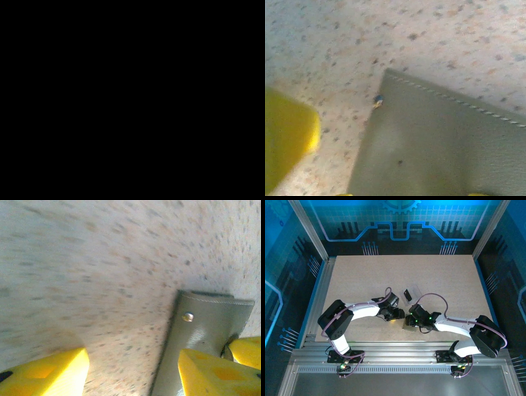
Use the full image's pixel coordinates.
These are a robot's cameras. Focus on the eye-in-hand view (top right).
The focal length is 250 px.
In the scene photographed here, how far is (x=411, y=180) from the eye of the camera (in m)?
0.103

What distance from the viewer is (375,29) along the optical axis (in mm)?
132

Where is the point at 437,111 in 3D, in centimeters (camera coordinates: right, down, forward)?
(1.8, 0.6, 10.3)

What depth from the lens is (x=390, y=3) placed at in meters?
0.129

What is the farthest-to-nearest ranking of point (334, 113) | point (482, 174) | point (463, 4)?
point (334, 113)
point (463, 4)
point (482, 174)

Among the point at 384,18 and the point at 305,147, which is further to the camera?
the point at 384,18

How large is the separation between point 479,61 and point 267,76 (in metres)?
0.130

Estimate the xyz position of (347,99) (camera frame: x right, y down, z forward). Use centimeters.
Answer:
(-2.6, 0.1, 13.7)

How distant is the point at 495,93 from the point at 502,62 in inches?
0.53

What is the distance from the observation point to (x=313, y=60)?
148mm

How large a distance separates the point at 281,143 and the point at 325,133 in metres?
0.062

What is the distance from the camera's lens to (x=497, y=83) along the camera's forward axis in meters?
0.107

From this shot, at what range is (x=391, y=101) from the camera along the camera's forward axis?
11.2 centimetres

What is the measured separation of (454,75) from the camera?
0.114 m

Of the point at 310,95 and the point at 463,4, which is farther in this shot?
the point at 310,95

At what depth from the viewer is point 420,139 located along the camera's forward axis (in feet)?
0.341

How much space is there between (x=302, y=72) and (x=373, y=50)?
48mm
